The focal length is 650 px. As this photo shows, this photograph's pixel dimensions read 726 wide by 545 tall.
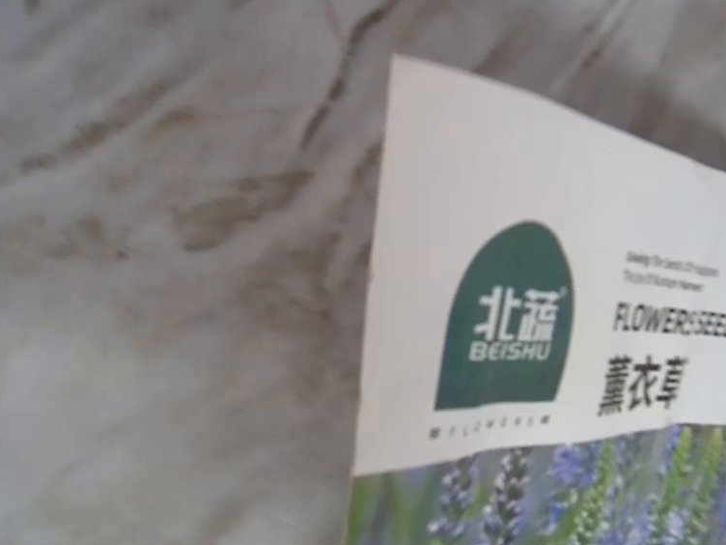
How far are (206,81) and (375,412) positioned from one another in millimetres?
66

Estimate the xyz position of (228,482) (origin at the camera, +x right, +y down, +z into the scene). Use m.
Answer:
(-0.028, 0.042, 0.131)

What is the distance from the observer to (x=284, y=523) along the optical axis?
0.133m

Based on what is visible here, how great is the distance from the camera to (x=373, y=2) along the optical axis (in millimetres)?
123

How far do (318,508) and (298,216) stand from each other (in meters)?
0.057

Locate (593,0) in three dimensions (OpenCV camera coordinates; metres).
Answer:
(0.041, -0.044, 0.125)

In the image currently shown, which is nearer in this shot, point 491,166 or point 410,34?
point 491,166

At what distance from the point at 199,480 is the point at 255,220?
2.01 inches

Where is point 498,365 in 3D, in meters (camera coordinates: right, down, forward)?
(0.021, 0.014, 0.101)

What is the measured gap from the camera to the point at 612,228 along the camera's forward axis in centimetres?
11.1

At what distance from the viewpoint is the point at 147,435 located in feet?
0.423

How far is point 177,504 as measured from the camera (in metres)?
0.131

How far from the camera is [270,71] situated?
12.4 cm

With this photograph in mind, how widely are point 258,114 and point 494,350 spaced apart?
60 mm

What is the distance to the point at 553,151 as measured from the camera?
0.104m

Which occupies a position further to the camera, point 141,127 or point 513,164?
point 141,127

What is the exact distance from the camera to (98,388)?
0.127 m

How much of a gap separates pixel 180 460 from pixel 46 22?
7.8cm

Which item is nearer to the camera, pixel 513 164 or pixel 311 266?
pixel 513 164

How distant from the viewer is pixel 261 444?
0.429 feet

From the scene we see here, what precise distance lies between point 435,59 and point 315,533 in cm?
9.1
